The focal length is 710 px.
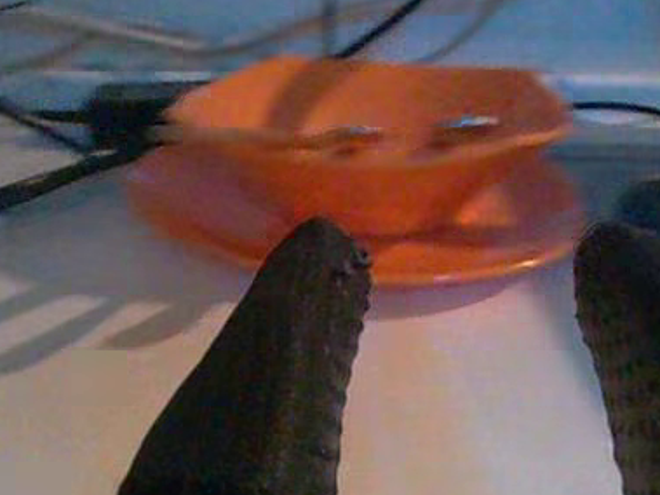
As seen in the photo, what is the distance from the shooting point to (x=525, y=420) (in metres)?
0.225

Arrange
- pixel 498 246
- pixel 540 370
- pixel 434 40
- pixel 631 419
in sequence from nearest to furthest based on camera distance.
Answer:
pixel 631 419 → pixel 540 370 → pixel 498 246 → pixel 434 40

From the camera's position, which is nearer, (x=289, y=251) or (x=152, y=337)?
(x=289, y=251)

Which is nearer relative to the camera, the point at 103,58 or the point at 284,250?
the point at 284,250

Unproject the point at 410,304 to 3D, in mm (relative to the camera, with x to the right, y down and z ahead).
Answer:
(33, 24, 294)

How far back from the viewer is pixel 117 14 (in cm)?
50.9

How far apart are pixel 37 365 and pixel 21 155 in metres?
0.237

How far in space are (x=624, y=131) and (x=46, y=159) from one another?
0.398m

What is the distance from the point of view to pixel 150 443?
0.223 ft

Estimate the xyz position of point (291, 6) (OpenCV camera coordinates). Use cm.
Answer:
(-2.7, -17.2, 49.9)

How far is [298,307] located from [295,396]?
0.49 inches

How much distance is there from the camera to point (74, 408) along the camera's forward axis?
0.796 feet

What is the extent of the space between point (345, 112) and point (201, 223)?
135 mm

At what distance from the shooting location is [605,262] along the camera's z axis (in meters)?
0.087

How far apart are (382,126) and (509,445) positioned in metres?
0.246

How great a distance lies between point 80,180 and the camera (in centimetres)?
41.6

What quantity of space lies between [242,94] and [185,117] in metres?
0.069

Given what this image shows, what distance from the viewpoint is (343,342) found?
0.286 ft

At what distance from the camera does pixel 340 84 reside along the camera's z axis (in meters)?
0.429

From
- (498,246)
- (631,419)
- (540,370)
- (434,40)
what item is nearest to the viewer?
(631,419)

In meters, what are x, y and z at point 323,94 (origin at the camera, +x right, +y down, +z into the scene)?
(-0.004, -0.092, 0.424)

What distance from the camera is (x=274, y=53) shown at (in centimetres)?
50.8
